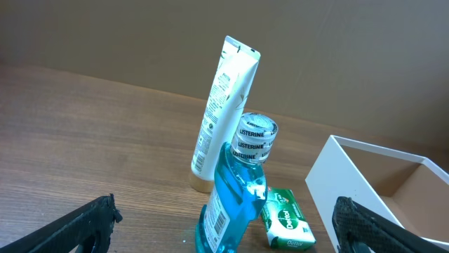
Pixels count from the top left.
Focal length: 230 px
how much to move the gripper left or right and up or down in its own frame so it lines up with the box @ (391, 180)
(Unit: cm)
Right by 30.8 centimeters, down by 19.9 centimeters.
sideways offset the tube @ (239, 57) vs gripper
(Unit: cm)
Right by 1.7 centimeters.
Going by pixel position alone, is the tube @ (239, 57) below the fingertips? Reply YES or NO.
NO.
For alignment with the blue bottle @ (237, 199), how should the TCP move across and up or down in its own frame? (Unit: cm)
Right by 1.1 centimeters, down by 6.2 centimeters.
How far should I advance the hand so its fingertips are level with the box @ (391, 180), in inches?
10.3 inches.
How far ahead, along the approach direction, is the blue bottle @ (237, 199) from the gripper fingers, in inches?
2.7 inches.
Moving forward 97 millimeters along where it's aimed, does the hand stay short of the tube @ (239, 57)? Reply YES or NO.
YES.
